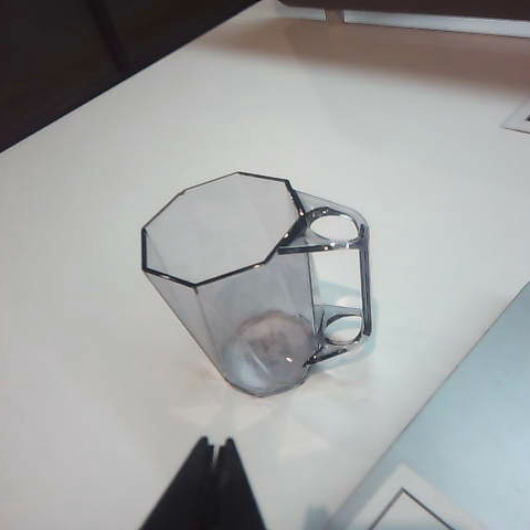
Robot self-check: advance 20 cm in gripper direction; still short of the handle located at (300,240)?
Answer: no
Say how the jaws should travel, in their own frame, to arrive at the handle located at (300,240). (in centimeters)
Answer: right 2.2 cm; down 2.3 cm; forward 12.9 cm
